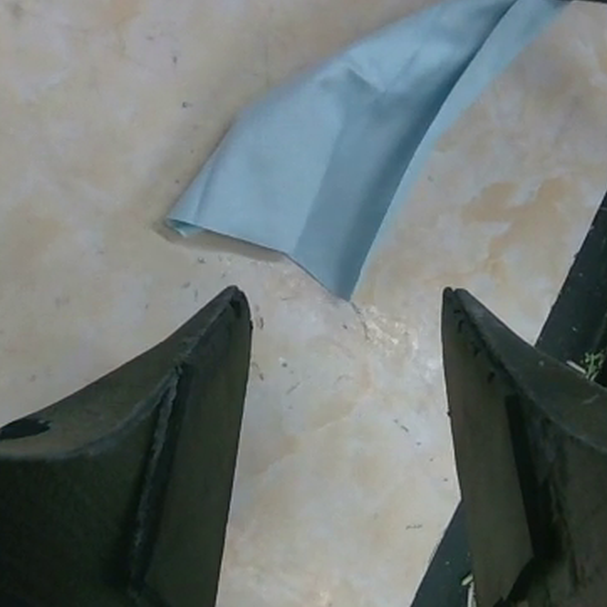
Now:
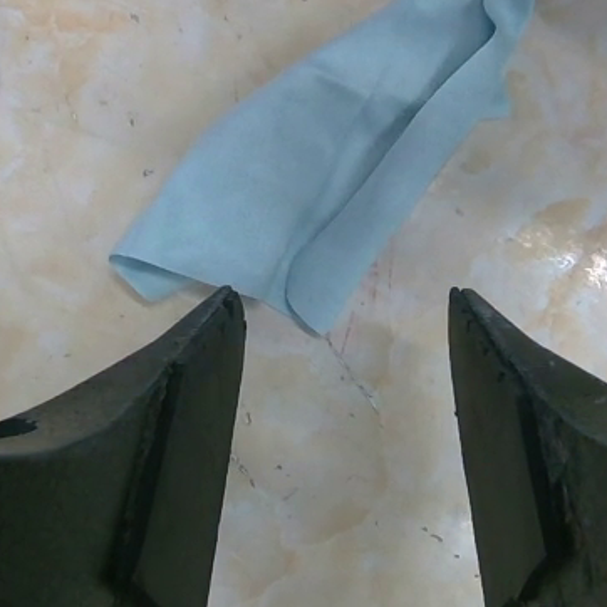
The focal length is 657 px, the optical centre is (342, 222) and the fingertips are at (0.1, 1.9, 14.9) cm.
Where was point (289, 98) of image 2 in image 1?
[324, 83]
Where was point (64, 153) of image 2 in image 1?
[110, 74]
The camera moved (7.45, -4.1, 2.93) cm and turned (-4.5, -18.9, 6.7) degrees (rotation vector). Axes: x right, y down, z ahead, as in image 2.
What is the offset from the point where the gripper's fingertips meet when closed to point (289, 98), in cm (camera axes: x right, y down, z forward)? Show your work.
Match in image 1: (324, 83)
Lens distortion: small
Corrected for the turn = (324, 83) rotated by (4.5, 18.9, -6.7) degrees = (528, 10)
Disparity in x = 528 - 289 = 239 px
Pixels from centre = 528 - 342 = 186 px
Depth = (focal length * move right - pixels from centre * move ahead) / disparity = (657 * 7.45 - 186 * 2.93) / 239 = (4894.65 - 544.98) / 239 = 4349.67 / 239 = 18.2 cm
Right of the camera = (x - centre x) * depth / focal length = (289 - 342) * 18.2 / 657 = -1.5 cm
Down from the camera = (y - centre y) * depth / focal length = (98 - 222) * 18.2 / 657 = -3.4 cm
From the fingertips = (right, down, depth) - fingertips = (-1.5, -3.4, 18.2) - (0.1, 1.9, 14.9) = (-1.6, -5.3, 3.3) cm
Would closing now pinch that exact spot? no
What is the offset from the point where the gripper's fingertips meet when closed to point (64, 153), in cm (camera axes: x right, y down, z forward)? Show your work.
Match in image 1: (110, 74)
Lens distortion: small
Corrected for the turn = (110, 74) rotated by (4.5, 18.9, -6.7) degrees = (316, 44)
Disparity in x = 316 - 64 = 252 px
Pixels from centre = 316 - 342 = -26 px
Depth = (focal length * move right - pixels from centre * move ahead) / disparity = (657 * 7.45 - (-26) * 2.93) / 252 = (4894.65 - (-76.18)) / 252 = 4970.83 / 252 = 19.7 cm
Right of the camera = (x - centre x) * depth / focal length = (64 - 342) * 19.7 / 657 = -8.3 cm
Down from the camera = (y - centre y) * depth / focal length = (153 - 222) * 19.7 / 657 = -2.1 cm
From the fingertips = (right, down, depth) - fingertips = (-8.3, -2.1, 19.7) - (0.1, 1.9, 14.9) = (-8.4, -4.0, 4.8) cm
Would closing now pinch that exact spot? no
